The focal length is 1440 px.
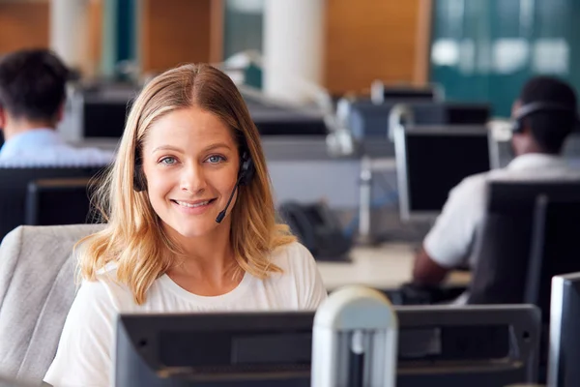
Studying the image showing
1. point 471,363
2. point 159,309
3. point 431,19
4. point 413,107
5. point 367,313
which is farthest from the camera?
point 431,19

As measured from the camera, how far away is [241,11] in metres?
19.2

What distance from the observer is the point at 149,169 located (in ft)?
6.59

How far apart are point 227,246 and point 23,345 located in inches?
16.1

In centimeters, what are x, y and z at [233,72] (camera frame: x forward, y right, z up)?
(594, -23, 50)

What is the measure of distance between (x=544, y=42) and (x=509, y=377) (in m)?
11.4

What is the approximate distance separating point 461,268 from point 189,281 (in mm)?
2681

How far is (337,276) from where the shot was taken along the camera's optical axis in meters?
4.59

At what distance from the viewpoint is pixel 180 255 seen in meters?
2.09

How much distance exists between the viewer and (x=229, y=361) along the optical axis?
1.21 meters

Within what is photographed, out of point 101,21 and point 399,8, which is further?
point 101,21

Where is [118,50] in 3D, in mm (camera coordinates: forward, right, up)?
(31100, -3717, 3089)

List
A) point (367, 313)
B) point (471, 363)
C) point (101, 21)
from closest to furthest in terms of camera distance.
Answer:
point (367, 313) → point (471, 363) → point (101, 21)

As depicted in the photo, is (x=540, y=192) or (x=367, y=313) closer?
(x=367, y=313)

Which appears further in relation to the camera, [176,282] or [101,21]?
[101,21]

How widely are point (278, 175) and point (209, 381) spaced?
419 cm

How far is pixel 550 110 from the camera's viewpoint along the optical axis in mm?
3971

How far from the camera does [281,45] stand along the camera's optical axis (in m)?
12.4

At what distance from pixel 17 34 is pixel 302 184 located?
35.0 m

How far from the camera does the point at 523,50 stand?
501 inches

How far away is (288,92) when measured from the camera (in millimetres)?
12624

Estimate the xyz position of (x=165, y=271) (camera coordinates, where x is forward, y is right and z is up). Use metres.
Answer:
(2.05, -0.18, -0.11)

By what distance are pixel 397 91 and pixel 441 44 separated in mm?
3484
